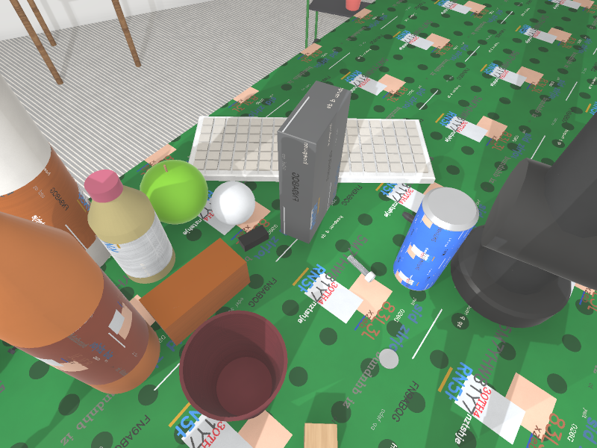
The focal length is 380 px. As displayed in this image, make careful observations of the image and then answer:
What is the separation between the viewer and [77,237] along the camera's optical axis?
1.346 ft

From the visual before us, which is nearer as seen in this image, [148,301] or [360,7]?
[148,301]

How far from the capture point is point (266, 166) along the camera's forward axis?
54.1 centimetres

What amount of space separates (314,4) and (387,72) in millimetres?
1401

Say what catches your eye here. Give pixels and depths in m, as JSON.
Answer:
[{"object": "block", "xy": [197, 290], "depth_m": 0.392}, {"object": "bottle", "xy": [128, 228], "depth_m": 0.367}, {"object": "box", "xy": [311, 158], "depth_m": 0.362}, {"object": "can", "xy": [434, 237], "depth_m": 0.359}]

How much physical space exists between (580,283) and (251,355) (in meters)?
0.325

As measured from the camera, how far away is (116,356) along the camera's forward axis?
32.0 cm

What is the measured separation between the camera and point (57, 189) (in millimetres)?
365

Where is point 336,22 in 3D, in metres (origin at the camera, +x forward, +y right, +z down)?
(2.241, 0.225, -1.200)

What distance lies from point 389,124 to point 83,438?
0.558m

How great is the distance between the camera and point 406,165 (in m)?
0.547

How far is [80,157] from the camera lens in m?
1.561

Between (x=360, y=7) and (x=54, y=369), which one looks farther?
(x=360, y=7)

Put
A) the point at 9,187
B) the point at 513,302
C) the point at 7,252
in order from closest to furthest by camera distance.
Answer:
1. the point at 7,252
2. the point at 9,187
3. the point at 513,302

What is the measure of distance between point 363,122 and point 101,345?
477 millimetres

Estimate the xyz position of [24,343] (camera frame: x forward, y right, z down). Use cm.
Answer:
(24.8, -18.1, 7.9)

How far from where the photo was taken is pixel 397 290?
1.475 ft

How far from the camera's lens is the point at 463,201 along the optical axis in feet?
1.173
